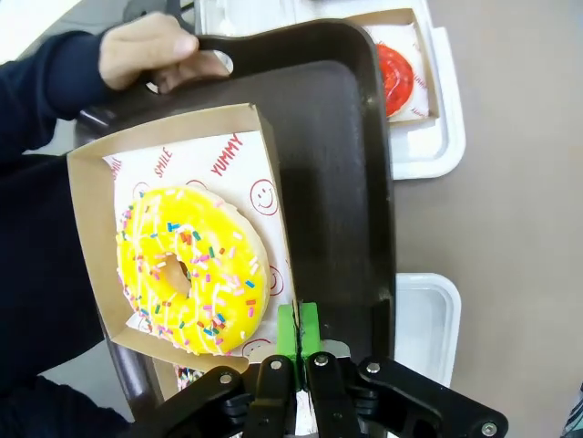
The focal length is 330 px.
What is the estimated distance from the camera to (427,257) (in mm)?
385

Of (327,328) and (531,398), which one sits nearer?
(327,328)

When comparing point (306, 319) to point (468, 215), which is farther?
point (468, 215)

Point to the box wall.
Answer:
[270, 144]

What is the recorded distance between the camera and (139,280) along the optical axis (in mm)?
158

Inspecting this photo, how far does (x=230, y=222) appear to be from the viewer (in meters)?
0.141

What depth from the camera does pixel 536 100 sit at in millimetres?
307

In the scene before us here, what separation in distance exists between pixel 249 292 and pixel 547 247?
0.391m

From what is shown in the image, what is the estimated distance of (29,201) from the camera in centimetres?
35.6

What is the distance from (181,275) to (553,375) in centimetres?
51.6

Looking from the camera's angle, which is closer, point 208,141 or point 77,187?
point 208,141

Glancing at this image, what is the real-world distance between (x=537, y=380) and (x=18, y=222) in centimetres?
76.5

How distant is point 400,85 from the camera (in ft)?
1.095

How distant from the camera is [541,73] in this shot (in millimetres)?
297

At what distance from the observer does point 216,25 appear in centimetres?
40.8

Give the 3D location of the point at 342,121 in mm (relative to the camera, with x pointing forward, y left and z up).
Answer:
(191, -31, 61)

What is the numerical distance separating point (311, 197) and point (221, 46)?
114mm

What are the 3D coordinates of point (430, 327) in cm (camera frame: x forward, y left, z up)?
(38.1, -17.8, -13.2)
